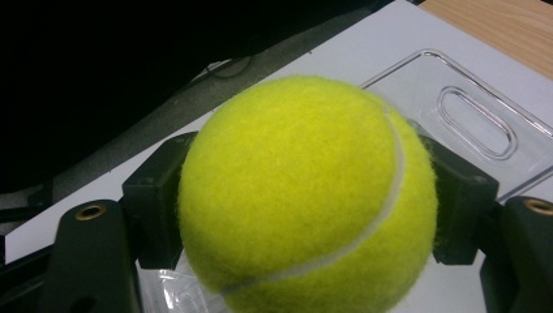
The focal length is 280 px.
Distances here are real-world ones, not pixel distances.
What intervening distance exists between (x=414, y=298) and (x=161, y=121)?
1.224 m

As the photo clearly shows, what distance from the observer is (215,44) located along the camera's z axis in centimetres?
113.3

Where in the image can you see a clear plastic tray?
(471, 124)

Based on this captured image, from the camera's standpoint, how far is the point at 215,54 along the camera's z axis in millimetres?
1163

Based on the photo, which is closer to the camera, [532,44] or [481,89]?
[481,89]

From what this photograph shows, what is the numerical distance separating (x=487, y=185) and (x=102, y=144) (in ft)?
4.506

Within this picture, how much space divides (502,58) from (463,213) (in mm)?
270

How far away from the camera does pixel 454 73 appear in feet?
0.583

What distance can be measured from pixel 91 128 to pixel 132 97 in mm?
204

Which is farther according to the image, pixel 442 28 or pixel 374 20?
pixel 374 20

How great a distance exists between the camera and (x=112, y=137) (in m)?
1.195

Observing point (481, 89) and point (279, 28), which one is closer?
point (481, 89)

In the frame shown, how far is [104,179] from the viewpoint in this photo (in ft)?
0.979

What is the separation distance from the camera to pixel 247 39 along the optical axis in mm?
1181

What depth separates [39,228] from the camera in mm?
290

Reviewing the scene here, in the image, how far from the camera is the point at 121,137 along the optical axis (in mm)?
1238

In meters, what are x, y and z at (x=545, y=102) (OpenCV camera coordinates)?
(0.217, -0.043, 0.226)

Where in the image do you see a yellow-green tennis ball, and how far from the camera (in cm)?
(307, 196), 4.9 cm

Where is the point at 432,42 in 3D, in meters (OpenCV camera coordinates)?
(0.160, -0.116, 0.288)
